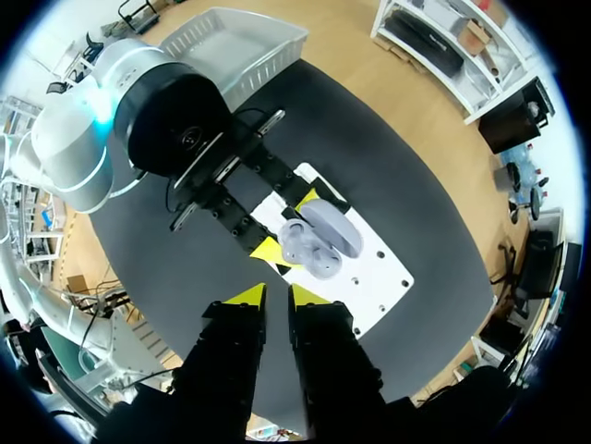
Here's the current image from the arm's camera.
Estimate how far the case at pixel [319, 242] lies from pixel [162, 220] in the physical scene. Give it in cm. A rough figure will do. 33 cm
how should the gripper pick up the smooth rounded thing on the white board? grip it gently by its sides and don't squeeze too hard, so it doesn't slip or get scratched.
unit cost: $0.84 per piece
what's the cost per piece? $0.84
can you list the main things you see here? robot arm, grippers, white board, lavender-grey object, plastic basket, dark table, shelves
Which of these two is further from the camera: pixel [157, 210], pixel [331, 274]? Pixel [157, 210]
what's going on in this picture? a wrist camera looks down at a dark table where another robot arm's gripper is at a rounded lavender-grey object on a white board.
